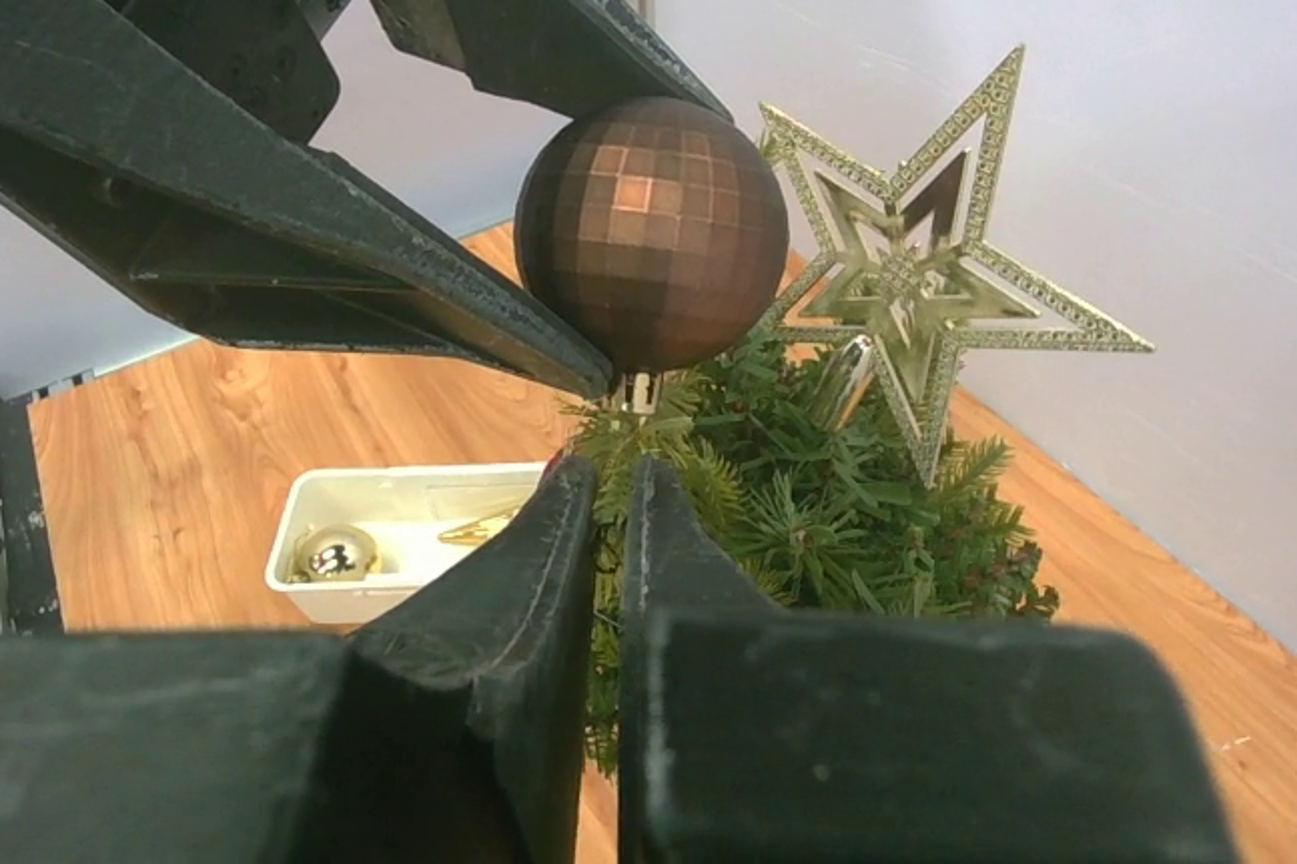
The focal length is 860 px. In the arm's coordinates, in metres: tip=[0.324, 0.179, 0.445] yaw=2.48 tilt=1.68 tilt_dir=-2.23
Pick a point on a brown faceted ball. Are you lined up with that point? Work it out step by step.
Brown faceted ball: pixel (650, 203)
Where the gripper would land if lowered vertically: below the picture
Error right in the picture ≈ 0.008 m
Error up in the picture ≈ 0.020 m
Picture right, in the arm's axes = (cos(yaw), sin(yaw)) = (cos(2.48), sin(2.48)) = (-0.789, 0.614)
Picture up, in the arm's axes = (-sin(yaw), cos(yaw)) = (-0.614, -0.789)
Move = error right × picture right + error up × picture up = 0.008 × (-0.789, 0.614) + 0.020 × (-0.614, -0.789) = (-0.019, -0.011) m
New position = tip + move = (0.324, 0.179) + (-0.019, -0.011) = (0.305, 0.168) m
Length of the move = √((-0.019)² + (-0.011)²) = 0.022 m
Lined up (within 0.02 m)? 0.022 ≥ 0.02, so no
